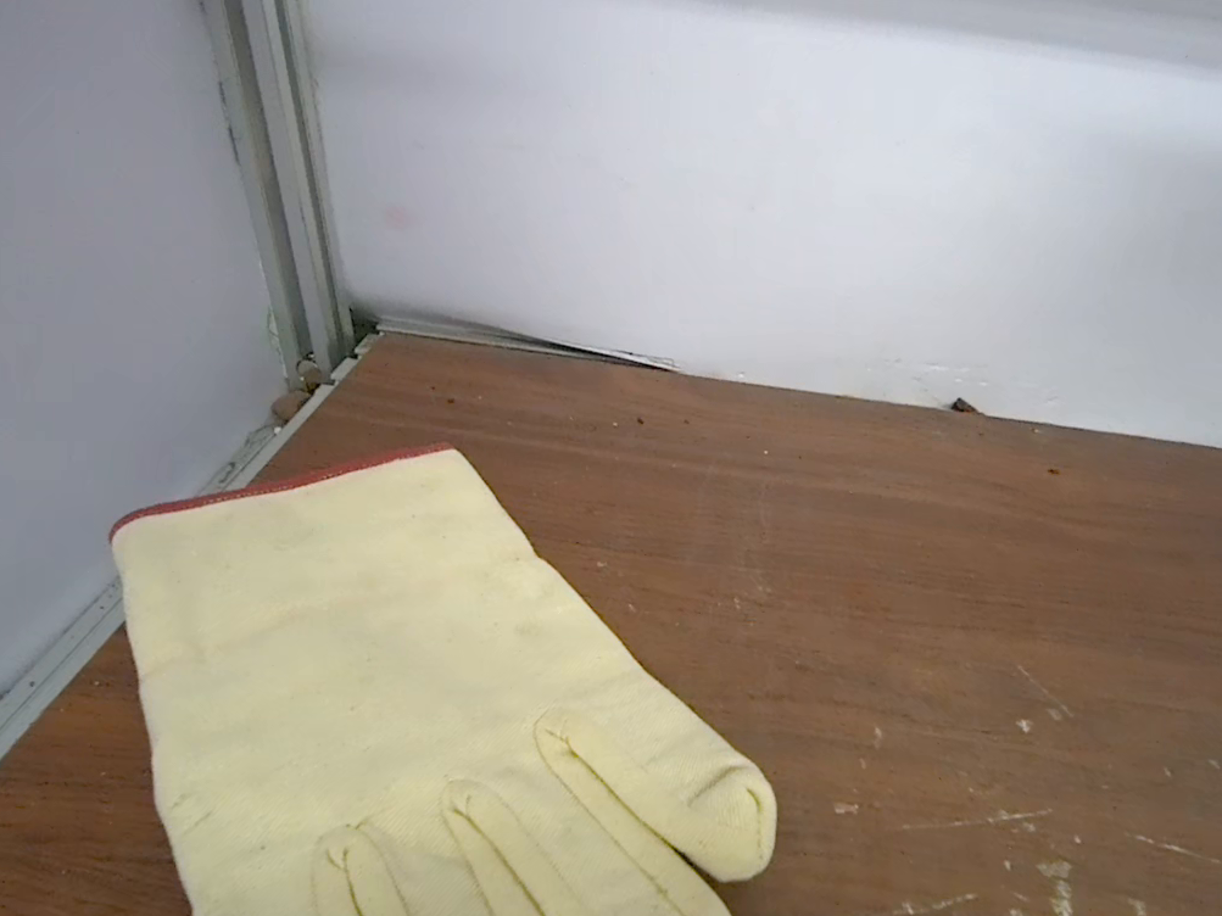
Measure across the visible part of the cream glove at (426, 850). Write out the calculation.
True size ≈ 14.2 cm
Opposite edges: (192, 907), (757, 770)
Apparent size = √((757 − 192)² + (907 − 770)²) = 581 px
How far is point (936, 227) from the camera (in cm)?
42.0
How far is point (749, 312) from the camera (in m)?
0.45
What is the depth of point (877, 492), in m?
0.38
